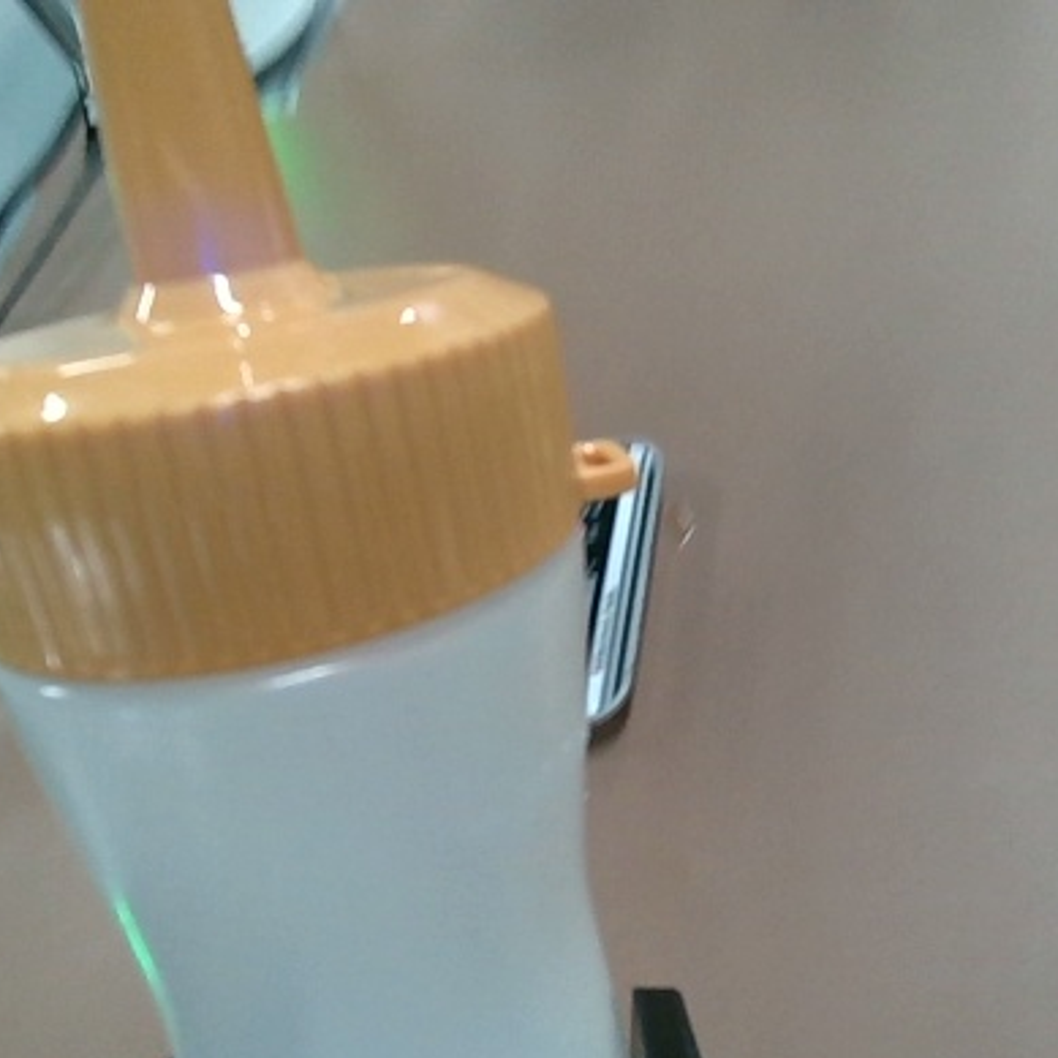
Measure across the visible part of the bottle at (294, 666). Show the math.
Actual span ≈ 5.4 cm
Opposite edges: (36, 766), (581, 556)
Apparent span = √((581 - 36)² + (766 - 556)²) = 584 px
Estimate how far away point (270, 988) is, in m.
0.101
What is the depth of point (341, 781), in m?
0.091
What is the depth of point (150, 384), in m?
0.078
